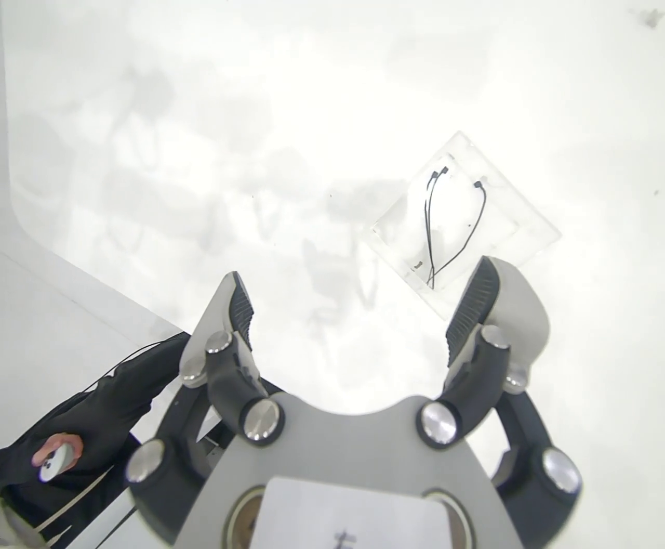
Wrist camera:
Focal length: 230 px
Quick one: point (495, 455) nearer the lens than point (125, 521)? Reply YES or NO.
YES.
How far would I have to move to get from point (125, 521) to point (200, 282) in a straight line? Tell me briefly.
Best guess: 53.1 cm.
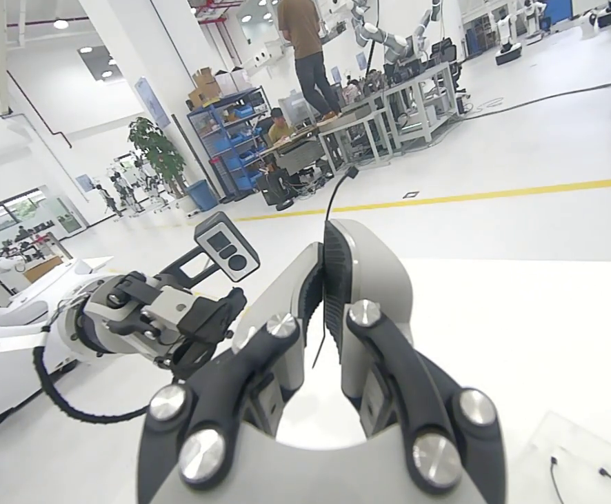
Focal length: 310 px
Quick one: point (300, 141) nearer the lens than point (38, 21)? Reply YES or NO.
YES.
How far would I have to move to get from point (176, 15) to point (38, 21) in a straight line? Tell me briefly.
Best guess: 370.4 cm.
